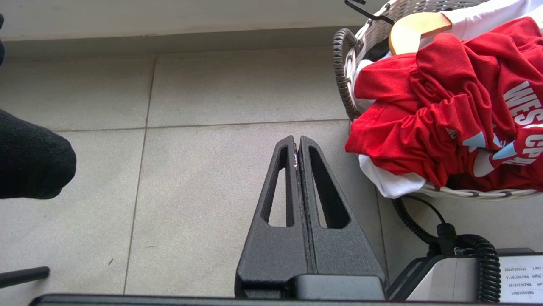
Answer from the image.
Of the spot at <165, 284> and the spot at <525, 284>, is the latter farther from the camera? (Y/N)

N

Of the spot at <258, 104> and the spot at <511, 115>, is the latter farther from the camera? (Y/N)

N

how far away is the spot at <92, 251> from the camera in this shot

26.0 inches

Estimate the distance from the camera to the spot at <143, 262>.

25.5 inches

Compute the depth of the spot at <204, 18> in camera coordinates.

27.4 inches

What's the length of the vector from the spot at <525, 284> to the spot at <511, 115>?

9.8 inches

